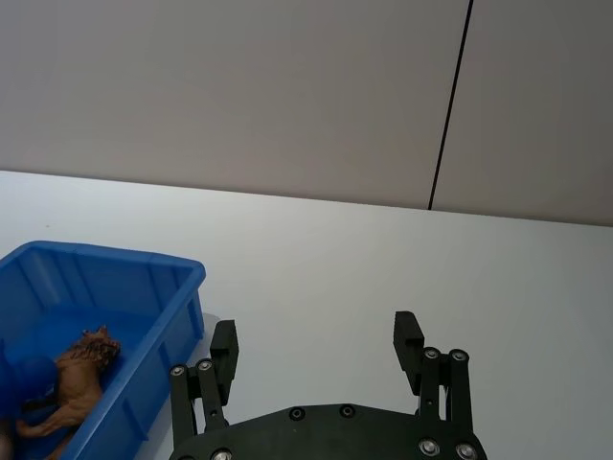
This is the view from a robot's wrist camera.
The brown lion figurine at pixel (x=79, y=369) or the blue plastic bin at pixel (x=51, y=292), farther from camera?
Of the brown lion figurine at pixel (x=79, y=369) and the blue plastic bin at pixel (x=51, y=292), the one with the larger depth is the blue plastic bin.
